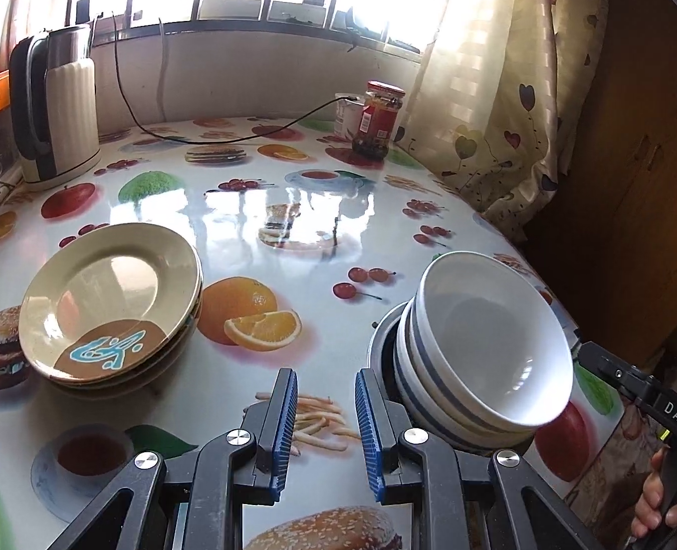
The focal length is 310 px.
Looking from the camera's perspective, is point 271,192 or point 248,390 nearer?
point 248,390

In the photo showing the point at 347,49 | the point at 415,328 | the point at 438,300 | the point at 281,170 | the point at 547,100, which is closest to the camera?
the point at 415,328

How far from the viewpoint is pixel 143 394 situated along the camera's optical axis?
0.152 metres

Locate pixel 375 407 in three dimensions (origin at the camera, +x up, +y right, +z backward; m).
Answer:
(-0.042, 0.012, -0.091)

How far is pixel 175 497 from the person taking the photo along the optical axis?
0.181 ft

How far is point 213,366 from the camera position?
181mm

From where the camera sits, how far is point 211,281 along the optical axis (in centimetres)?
23.1

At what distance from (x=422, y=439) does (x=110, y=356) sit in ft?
0.537

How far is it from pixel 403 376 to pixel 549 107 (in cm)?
64.1

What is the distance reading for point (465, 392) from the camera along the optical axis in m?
0.113

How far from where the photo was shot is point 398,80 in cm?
64.4

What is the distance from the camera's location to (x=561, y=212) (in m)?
0.825

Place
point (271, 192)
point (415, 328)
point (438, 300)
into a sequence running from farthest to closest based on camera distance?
point (271, 192), point (438, 300), point (415, 328)

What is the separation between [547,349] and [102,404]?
28.7 cm

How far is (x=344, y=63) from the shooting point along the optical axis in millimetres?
573

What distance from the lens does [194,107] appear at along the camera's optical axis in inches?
20.59

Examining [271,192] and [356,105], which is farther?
[356,105]

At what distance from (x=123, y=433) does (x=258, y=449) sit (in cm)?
13.0

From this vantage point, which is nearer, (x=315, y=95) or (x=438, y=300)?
(x=438, y=300)

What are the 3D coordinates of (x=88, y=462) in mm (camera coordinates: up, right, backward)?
(-107, -146, -107)

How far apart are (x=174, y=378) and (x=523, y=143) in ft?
2.723

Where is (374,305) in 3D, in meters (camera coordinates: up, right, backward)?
(-0.025, 0.030, -0.254)

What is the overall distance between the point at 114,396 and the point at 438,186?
1.691 feet
